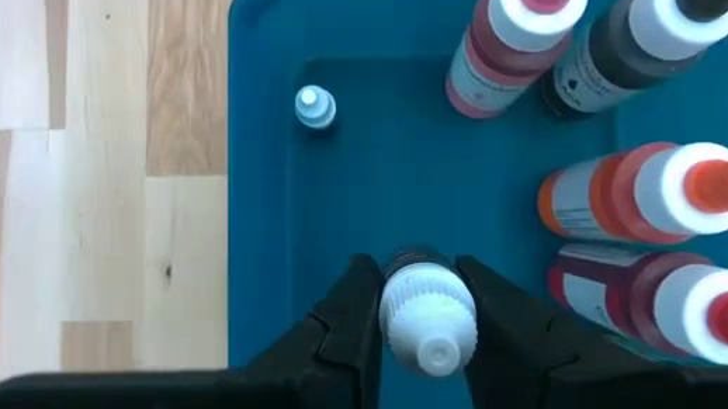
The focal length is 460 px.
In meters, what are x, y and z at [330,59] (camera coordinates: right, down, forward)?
(-0.017, -0.074, 0.231)

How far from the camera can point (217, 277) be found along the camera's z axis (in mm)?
237

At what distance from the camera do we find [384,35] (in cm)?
20.5

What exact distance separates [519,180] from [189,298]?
0.591 ft

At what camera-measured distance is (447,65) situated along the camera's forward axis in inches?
9.13

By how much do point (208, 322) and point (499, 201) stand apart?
16.1cm

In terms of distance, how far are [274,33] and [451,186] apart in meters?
0.11

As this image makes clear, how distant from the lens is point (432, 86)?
0.770ft

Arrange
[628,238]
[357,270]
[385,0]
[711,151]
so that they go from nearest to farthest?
[357,270] < [711,151] < [628,238] < [385,0]

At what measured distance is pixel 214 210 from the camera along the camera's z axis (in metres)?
0.24

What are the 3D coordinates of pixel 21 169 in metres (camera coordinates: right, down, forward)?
(-0.182, -0.019, 0.244)

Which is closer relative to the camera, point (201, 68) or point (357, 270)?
point (357, 270)

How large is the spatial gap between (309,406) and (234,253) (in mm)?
136

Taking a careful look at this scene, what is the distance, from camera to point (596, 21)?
0.548 feet

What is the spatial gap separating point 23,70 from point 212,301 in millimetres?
162

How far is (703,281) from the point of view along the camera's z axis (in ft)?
0.43

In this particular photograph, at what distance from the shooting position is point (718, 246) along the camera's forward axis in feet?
0.53

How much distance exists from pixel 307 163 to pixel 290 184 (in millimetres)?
14

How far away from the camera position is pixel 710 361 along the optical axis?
135 millimetres

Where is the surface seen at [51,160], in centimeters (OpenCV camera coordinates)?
(-16.6, -2.3, 24.4)

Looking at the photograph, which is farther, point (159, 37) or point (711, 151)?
point (159, 37)

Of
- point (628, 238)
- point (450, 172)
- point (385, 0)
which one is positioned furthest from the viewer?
point (450, 172)

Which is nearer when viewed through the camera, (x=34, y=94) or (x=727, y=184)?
(x=727, y=184)
